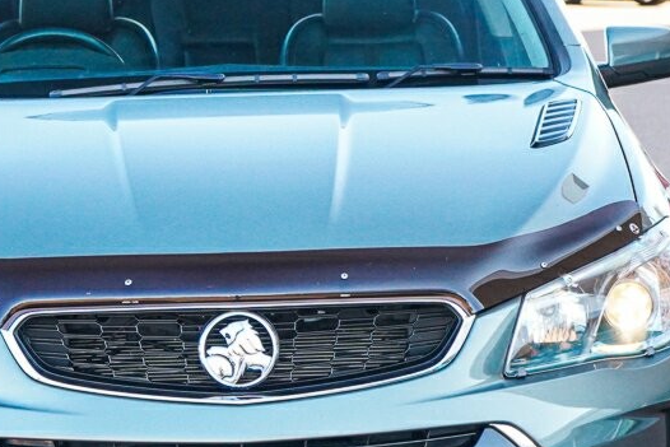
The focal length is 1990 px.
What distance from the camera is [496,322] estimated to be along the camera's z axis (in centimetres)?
330

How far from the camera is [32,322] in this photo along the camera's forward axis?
10.7 feet

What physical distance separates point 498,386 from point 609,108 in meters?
1.06

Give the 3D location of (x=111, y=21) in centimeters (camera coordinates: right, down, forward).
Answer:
(-53, -48, 472)

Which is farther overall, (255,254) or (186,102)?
(186,102)

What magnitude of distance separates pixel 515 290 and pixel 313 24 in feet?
5.14

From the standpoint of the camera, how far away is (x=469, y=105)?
409 cm

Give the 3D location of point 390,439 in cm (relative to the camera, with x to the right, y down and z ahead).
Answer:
(9, 35, 322)

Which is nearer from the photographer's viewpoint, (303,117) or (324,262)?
(324,262)

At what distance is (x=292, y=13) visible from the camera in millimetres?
4873

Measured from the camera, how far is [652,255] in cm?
353

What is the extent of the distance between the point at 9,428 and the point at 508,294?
0.85 m

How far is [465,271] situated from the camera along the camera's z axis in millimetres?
3312

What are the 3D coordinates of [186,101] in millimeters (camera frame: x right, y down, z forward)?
(-313, -258, 4179)

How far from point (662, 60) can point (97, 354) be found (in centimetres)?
199

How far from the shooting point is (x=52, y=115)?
161 inches

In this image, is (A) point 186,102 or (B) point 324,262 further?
(A) point 186,102

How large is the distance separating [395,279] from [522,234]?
10.8 inches

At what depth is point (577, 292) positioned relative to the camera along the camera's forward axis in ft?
11.1

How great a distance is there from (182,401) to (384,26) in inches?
66.4

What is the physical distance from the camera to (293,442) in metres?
3.19
